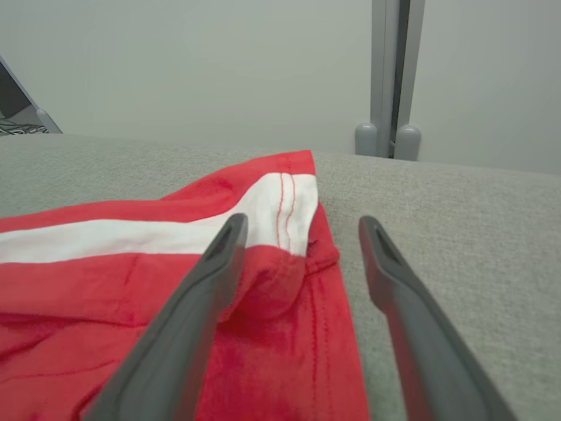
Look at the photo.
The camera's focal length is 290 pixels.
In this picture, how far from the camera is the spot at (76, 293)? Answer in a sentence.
Measured from the camera, the spot at (76, 293) is 12.5 cm away.

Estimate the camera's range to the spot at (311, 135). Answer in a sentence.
The camera's distance to the spot at (311, 135) comes out to 55.7 cm.

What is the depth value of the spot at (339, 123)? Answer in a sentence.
Along the camera's viewing axis, the spot at (339, 123) is 51.3 cm out.

